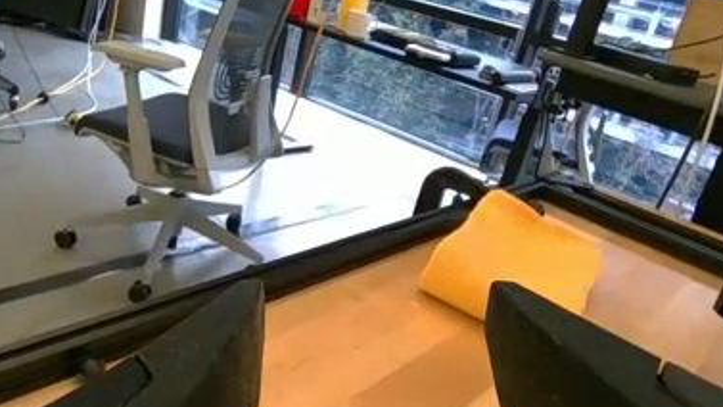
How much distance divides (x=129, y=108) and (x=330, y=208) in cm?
136.1

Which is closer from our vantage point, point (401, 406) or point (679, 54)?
point (401, 406)

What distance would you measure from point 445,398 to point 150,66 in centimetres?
134.6

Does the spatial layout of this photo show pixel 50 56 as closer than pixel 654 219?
No

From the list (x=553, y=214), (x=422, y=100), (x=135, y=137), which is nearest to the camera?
(x=553, y=214)

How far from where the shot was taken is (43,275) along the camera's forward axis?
1.828m

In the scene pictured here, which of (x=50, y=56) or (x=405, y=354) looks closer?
(x=405, y=354)

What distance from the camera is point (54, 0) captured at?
3711 millimetres

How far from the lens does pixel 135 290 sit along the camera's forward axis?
1854mm

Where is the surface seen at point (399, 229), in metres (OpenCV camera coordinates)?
(0.034, 0.024, 0.573)

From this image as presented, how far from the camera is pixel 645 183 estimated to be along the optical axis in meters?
2.887

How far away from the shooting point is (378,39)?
243.9 cm

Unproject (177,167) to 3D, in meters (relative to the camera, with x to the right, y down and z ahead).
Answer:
(-0.533, -0.102, 1.760)

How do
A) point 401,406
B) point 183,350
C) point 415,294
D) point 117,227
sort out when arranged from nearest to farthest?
point 183,350 → point 401,406 → point 415,294 → point 117,227

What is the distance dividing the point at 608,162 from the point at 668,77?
1.946 m

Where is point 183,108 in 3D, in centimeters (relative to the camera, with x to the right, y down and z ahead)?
(-53.4, -28.2, 181.9)

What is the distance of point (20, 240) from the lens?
6.431ft

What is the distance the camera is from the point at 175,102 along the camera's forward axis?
1.820m

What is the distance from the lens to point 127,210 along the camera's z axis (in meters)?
2.147

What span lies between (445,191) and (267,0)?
1.283 metres

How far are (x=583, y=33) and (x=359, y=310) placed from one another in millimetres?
912

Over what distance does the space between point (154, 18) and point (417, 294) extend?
14.444ft

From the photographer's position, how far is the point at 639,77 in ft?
3.607
